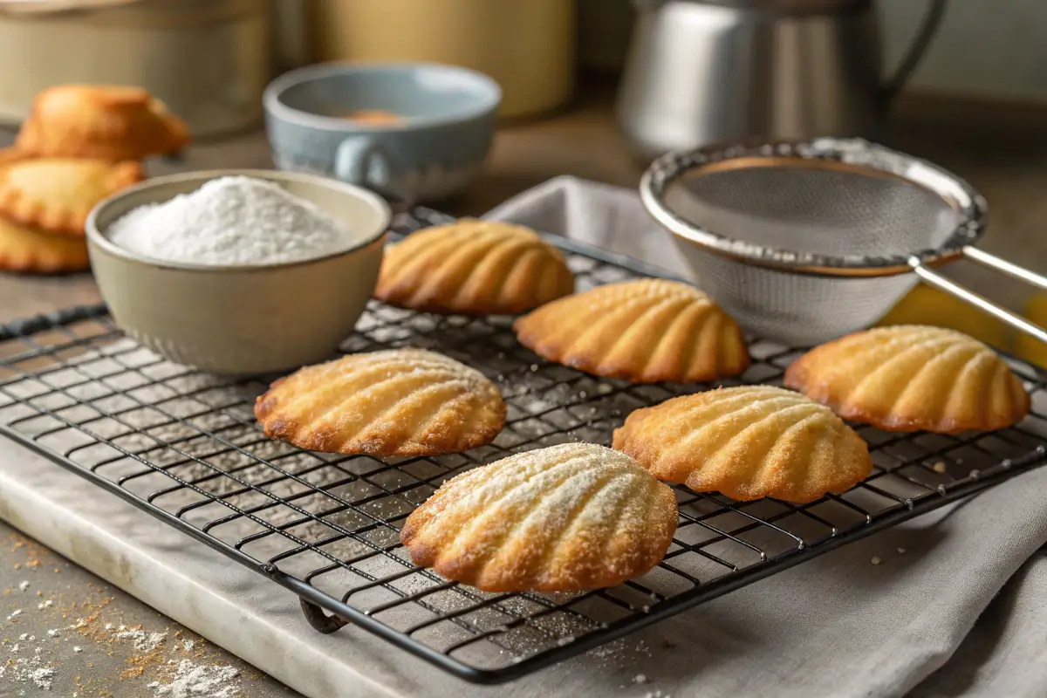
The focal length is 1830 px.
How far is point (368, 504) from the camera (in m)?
0.555
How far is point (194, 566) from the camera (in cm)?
52.7
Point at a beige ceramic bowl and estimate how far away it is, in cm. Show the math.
Location: (242, 293)
Endpoints: (101, 291), (376, 277)
Apparent size = √((376 - 101)² + (291 - 277)²) = 275 px
Actual size ≈ 8.9 cm
Distance = focal length × actual size / apparent size = 1830 × 8.9 / 275 = 59.2 cm
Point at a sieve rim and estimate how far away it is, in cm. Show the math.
Location: (841, 159)
Endpoints: (639, 190), (985, 215)
Apparent size = √((985 - 639)² + (215 - 190)²) = 347 px
Actual size ≈ 12.6 cm
Distance = focal length × actual size / apparent size = 1830 × 12.6 / 347 = 66.4 cm
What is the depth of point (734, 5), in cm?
80.3
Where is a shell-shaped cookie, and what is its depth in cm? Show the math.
Location: (544, 521)
Endpoints: (400, 536), (674, 510)
Apparent size = √((674 - 400)² + (536 - 510)²) = 275 px
Actual size ≈ 7.5 cm
Distance = focal length × actual size / apparent size = 1830 × 7.5 / 275 = 49.9 cm
